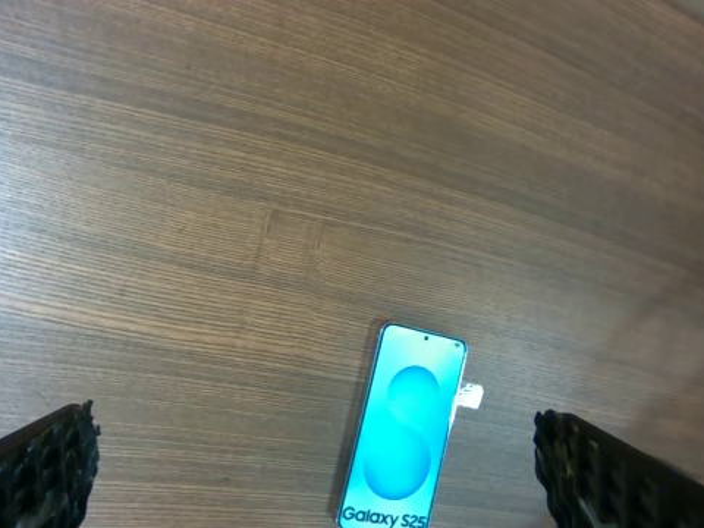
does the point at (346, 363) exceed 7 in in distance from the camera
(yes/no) Yes
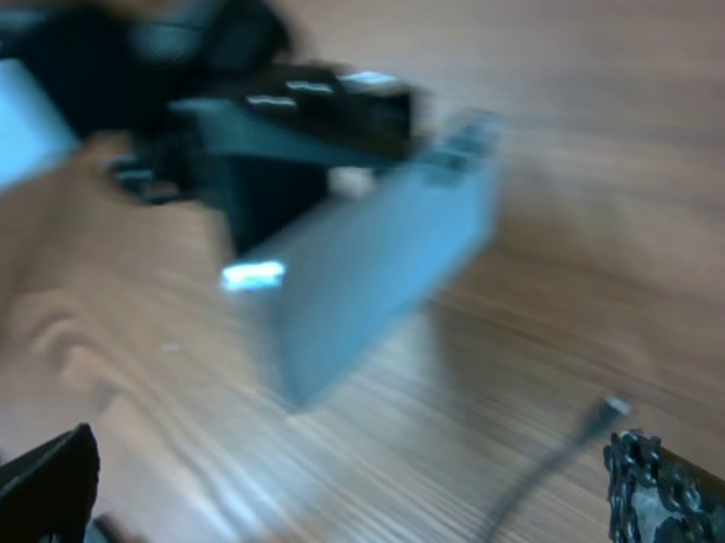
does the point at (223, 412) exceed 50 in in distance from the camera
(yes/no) No
